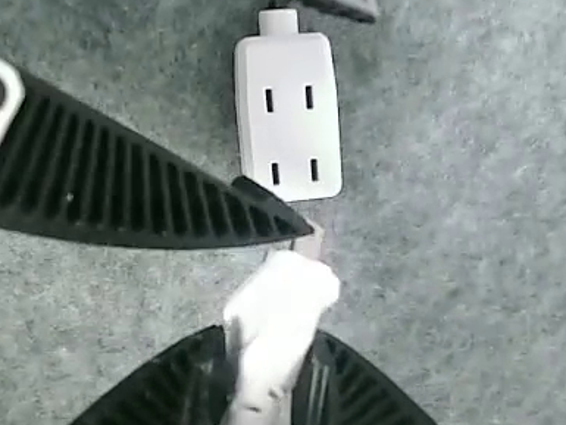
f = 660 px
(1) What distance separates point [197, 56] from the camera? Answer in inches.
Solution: ~8.3 inches
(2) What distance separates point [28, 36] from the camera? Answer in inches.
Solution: ~8.0 inches
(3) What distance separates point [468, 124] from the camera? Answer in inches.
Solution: ~9.0 inches
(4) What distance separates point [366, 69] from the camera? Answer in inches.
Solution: ~8.5 inches
